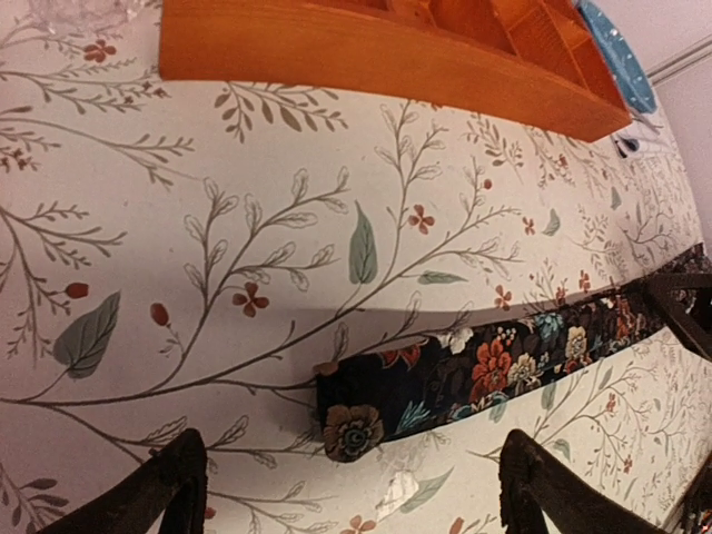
State the lateral offset of the fabric seen at x=386, y=395 with respect to the gripper tips. (Unit: centimetres) Round it.
Answer:
1 to the right
The fabric seen at x=386, y=395: how far in front of the fingers, along the direction the hand points? (Unit: centimetres) Round it. Digits only.
Answer:
3
